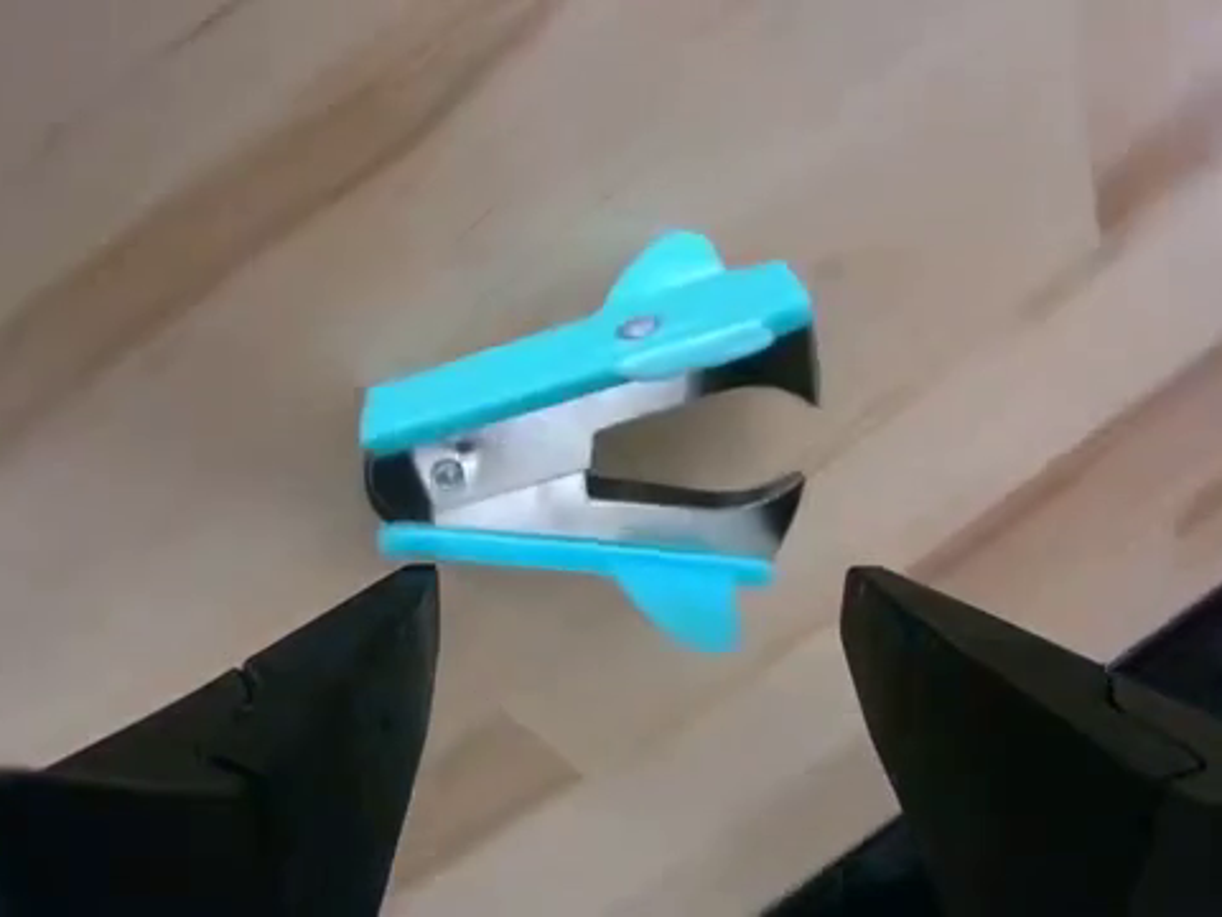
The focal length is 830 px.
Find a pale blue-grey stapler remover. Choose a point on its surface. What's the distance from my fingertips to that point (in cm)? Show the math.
Where the fingertips would meet: at (640, 611), depth ~ 11.0 cm
Pale blue-grey stapler remover: at (487, 492), depth ~ 10.0 cm
Forward = object depth - fingertip depth = 10.0 - 11.0 = -1.0 cm
Right of the fingertips ~ -1.9 cm
Down from the fingertips ~ -1.6 cm
Straight-line distance = sqrt(forward**2 + right**2 + down**2) = sqrt((-1.0)**2 + (-1.9)**2 + (-1.6)**2) = 2.7 cm
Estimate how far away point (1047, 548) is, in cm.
18.7
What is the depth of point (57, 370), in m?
0.089
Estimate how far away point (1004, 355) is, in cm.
14.4
